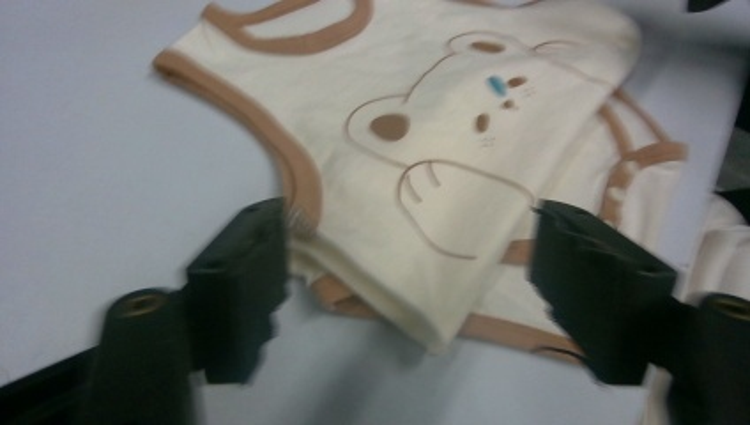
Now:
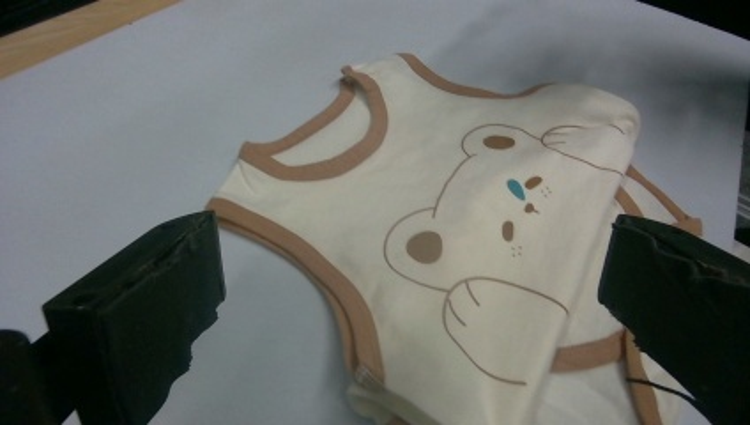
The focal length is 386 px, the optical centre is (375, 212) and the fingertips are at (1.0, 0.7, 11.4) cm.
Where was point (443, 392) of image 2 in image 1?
[381, 250]
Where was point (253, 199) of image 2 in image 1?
[212, 61]
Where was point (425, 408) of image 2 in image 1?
[360, 261]
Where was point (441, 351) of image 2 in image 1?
[389, 217]
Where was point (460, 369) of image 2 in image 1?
[407, 236]
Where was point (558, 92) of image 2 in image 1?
[559, 8]
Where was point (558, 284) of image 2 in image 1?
[526, 173]
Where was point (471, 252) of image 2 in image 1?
[439, 137]
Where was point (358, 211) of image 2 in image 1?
[324, 87]
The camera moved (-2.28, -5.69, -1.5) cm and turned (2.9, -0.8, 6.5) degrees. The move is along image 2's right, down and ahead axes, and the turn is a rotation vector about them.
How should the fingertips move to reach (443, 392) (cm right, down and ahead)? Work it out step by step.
Match in image 1: (381, 250)
Lens distortion: small
With the camera's turn undone = (381, 250) rotated by (-2.9, 0.8, -6.5) degrees = (392, 269)
Shift in y = 269 - 392 = -123 px
Pixels from centre = 269 - 212 = 57 px
Depth = (focal length × move down - pixels from centre × move ahead) / shift = (386 × (-5.69) - 57 × (-1.5)) / (-123) = (-2196.34 - (-85.5)) / (-123) = -2110.84 / (-123) = 17.2 cm
Right of the camera = (x - centre x) × depth / focal length = (443 - 375) × 17.2 / 386 = 3.0 cm
Down from the camera = (y - centre y) × depth / focal length = (392 - 212) × 17.2 / 386 = 8.0 cm
Offset = (right, down, depth) - fingertips = (3.0, 8.0, 17.2) - (1.0, 0.7, 11.4) = (2.0, 7.3, 5.8) cm
Is that point where the fingertips would close? no
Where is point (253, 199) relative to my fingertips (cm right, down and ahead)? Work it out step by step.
Match in image 1: (212, 61)
Lens distortion: small
With the camera's turn undone = (212, 61) rotated by (-2.9, 0.8, -6.5) degrees = (206, 102)
Shift in y = 102 - 199 = -97 px
Pixels from centre = 102 - 212 = -110 px
Depth = (focal length × move down - pixels from centre × move ahead) / shift = (386 × (-5.69) - (-110) × (-1.5)) / (-97) = (-2196.34 - 165) / (-97) = -2361.34 / (-97) = 24.3 cm
Right of the camera = (x - centre x) × depth / focal length = (253 - 375) × 24.3 / 386 = -7.7 cm
Down from the camera = (y - centre y) × depth / focal length = (199 - 212) × 24.3 / 386 = -0.8 cm
Offset = (right, down, depth) - fingertips = (-7.7, -0.8, 24.3) - (1.0, 0.7, 11.4) = (-8.7, -1.5, 12.9) cm
Is that point where the fingertips would close? no
